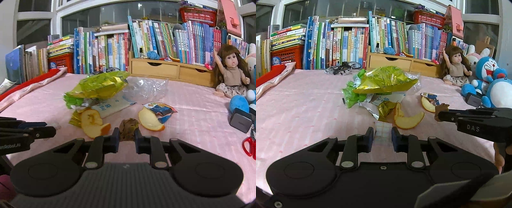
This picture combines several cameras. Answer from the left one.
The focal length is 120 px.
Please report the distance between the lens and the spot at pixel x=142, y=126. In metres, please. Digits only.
0.250

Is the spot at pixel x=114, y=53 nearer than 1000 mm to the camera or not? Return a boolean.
true

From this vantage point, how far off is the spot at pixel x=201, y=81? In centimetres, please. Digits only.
52.4

